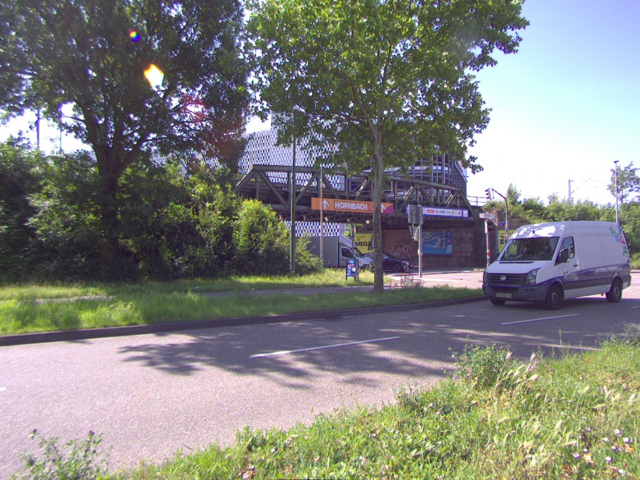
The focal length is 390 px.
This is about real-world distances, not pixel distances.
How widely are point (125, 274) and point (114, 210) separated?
3.09 meters

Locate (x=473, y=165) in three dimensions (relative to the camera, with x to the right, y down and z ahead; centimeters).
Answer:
(603, -283, 1567)

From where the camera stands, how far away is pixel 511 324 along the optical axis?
27.8 ft

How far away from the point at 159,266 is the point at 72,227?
463 centimetres

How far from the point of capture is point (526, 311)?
10.5 m

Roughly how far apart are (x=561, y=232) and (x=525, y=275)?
198 cm

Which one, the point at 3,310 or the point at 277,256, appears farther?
the point at 277,256

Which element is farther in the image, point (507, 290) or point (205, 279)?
point (205, 279)

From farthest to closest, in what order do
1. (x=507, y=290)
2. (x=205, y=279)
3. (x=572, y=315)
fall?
(x=205, y=279) > (x=507, y=290) > (x=572, y=315)

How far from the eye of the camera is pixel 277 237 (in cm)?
2408

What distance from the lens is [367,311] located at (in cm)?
1075

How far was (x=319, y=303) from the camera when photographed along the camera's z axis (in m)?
10.8

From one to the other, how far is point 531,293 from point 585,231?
310 cm

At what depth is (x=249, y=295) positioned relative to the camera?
42.3ft

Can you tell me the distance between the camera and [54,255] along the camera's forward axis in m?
18.0

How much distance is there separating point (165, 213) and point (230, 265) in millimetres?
4326

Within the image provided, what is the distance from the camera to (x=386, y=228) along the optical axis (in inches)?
1912

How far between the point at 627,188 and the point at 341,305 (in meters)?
53.7

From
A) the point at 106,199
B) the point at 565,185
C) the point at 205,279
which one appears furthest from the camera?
the point at 565,185

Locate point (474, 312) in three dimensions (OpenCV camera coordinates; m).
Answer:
(4.01, 1.82, 10.37)

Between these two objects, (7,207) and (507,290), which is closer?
(507,290)

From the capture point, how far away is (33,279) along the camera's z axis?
54.3 feet

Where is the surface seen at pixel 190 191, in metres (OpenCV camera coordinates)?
(-7.99, -2.87, 24.04)
